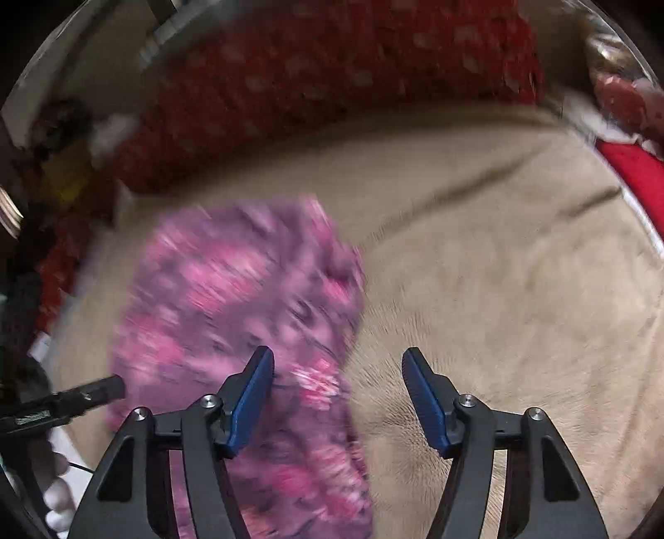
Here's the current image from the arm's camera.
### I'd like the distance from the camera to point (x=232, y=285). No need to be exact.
about 15 cm

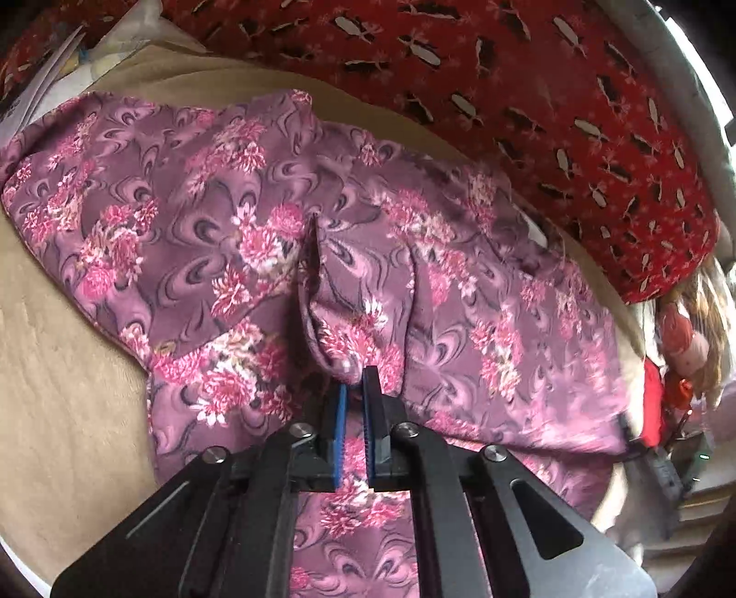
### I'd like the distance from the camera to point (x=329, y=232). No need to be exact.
about 15 cm

